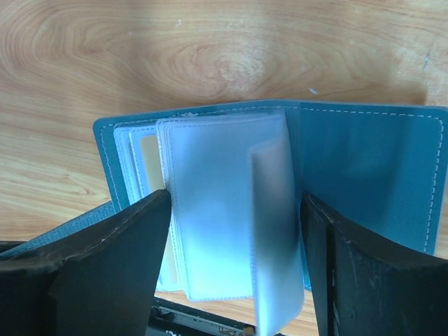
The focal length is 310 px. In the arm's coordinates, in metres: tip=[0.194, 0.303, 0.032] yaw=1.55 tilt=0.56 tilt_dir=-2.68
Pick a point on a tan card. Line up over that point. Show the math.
Tan card: at (151, 162)
Where the gripper would land: (234, 198)
Error right in the image ≈ -0.035 m
Error up in the image ≈ 0.019 m
Image right, in the arm's axes = (cos(yaw), sin(yaw)) = (cos(1.55), sin(1.55)) = (0.021, 1.000)
Image up, in the arm's axes = (-sin(yaw), cos(yaw)) = (-1.000, 0.021)
Move = error right × image right + error up × image up = -0.035 × (0.021, 1.000) + 0.019 × (-1.000, 0.021) = (-0.020, -0.035) m
Target = tip + move = (0.194, 0.303) + (-0.020, -0.035) = (0.174, 0.268) m
Distance to move = √((-0.020)² + (-0.035)²) = 0.040 m
Lined up already (within 0.02 m)? 0.040 ≥ 0.02, so no
